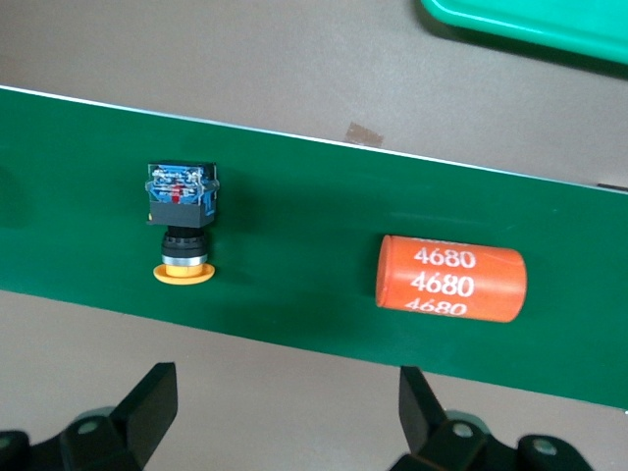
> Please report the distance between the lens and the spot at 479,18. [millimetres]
255 mm
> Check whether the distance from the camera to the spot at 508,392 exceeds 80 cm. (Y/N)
N
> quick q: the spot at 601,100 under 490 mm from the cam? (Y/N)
Y
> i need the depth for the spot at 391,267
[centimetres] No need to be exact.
22 cm
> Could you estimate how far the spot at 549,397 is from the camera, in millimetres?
351 mm
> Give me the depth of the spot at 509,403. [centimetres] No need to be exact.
36 cm
